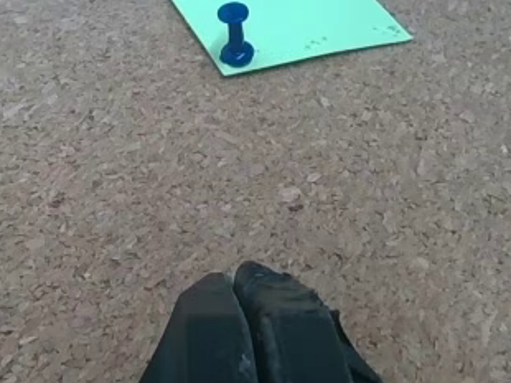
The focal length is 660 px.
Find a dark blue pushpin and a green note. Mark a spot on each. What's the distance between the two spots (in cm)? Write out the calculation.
Dark blue pushpin: at (238, 53), depth ≈ 15.0 cm
Green note: at (310, 10), depth ≈ 16.7 cm
Gap in the image plane ≈ 2.5 cm
Depth gap = 16.7 − 15.0 = 1.7 cm
Total distance = √(gap in the image plane² + depth gap²) = √(2.5² + 1.7²) = 3.0 cm
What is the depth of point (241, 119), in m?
0.138
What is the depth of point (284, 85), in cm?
14.6
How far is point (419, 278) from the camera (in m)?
0.111
